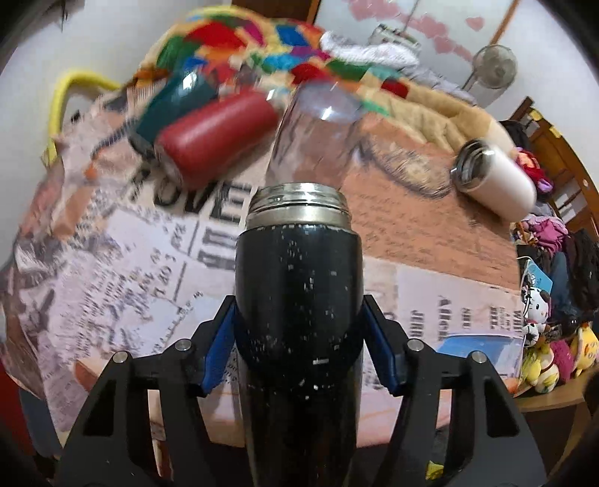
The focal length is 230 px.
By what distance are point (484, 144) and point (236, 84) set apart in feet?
1.348

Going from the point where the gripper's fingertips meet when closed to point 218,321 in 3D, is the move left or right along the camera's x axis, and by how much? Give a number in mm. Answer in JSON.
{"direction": "left", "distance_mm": 37}

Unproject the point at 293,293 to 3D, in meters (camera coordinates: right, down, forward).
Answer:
(-0.003, 0.020, 0.089)

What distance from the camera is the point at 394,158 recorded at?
0.259m

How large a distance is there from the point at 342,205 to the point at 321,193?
0.53 inches

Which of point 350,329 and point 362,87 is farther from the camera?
point 362,87

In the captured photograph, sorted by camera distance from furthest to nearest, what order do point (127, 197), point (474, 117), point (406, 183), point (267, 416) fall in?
point (474, 117)
point (406, 183)
point (127, 197)
point (267, 416)

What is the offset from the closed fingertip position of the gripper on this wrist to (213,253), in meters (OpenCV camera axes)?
(-0.067, -0.026, 0.041)

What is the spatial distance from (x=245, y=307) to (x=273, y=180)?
141mm

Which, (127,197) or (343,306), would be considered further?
(127,197)

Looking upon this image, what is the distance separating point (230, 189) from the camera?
0.200 m

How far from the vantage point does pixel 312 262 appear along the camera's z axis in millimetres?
92

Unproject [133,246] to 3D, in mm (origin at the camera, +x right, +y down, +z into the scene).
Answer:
(-142, 4, 160)

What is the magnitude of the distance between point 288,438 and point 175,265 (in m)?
0.145

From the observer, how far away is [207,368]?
6.8 centimetres

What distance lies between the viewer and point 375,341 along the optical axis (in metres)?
0.088

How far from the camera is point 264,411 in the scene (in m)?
0.082

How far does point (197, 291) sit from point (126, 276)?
67mm

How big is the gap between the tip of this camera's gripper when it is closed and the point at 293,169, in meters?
0.112

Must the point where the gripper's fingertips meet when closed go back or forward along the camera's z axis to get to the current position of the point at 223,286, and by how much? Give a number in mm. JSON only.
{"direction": "forward", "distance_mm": 32}

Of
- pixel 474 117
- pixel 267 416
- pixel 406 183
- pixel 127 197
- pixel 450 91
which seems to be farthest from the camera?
pixel 450 91

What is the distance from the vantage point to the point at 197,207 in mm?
186

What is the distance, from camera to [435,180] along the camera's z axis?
261mm

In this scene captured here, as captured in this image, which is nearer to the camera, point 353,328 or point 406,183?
point 353,328

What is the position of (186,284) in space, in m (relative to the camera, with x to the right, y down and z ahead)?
(-0.086, 0.032, 0.157)

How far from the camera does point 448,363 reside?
2.52 inches

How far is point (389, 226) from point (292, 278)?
154 millimetres
